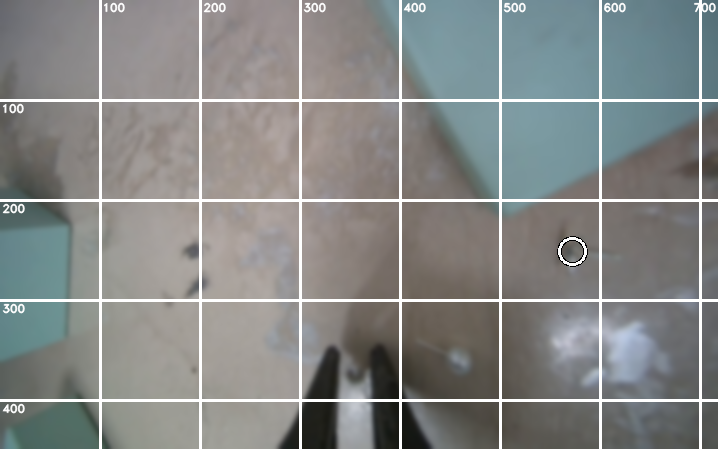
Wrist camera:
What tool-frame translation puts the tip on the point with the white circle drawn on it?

Right: 6.4 cm, up: 4.8 cm and forward: 0.1 cm.

